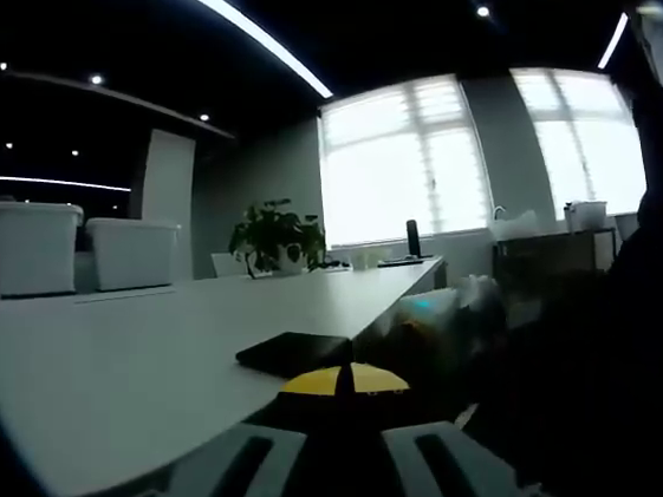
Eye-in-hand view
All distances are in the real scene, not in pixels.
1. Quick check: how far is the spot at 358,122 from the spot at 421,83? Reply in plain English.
It's about 0.9 m.
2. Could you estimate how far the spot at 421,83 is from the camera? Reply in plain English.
Looks like 2.3 m.
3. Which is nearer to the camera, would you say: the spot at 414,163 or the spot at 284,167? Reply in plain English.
Closer: the spot at 414,163
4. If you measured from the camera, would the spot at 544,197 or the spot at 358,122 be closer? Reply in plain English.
I'd say the spot at 544,197.
